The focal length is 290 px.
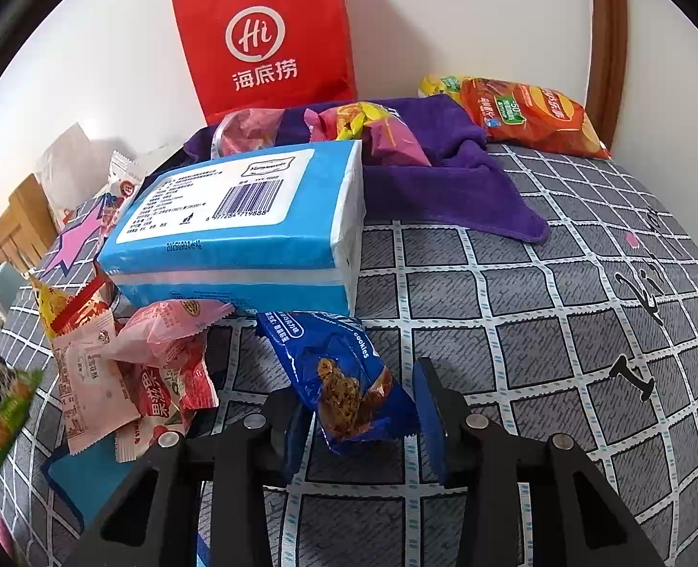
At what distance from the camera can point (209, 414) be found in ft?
0.381

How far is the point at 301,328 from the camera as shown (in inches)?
4.03

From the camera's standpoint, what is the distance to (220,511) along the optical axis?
4.4 centimetres

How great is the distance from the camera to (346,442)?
0.093m

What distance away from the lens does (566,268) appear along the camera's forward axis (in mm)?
143

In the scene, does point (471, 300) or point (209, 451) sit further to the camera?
point (471, 300)

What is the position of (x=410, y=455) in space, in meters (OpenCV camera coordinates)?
(0.023, 0.065, 0.095)

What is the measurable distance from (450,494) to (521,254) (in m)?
0.141

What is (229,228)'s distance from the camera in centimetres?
11.4

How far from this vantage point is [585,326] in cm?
11.7

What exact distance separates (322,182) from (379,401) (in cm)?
9.3

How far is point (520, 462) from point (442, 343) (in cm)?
7.5

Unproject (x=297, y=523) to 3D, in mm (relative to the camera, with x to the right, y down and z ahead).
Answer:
(-20, 86, 79)

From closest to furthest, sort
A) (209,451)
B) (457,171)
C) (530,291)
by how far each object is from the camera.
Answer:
(209,451) < (530,291) < (457,171)

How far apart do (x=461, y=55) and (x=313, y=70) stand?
0.262 metres

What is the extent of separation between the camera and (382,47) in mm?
364

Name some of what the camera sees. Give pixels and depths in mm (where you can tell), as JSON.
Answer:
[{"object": "blue cookie packet", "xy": [341, 372], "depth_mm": 96}, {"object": "orange chip bag", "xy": [527, 110], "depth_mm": 246}, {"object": "purple towel", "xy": [456, 191], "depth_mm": 169}, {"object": "red paper bag", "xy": [265, 43]}, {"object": "blue tissue pack", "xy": [246, 234], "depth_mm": 111}]

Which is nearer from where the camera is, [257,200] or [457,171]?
[257,200]
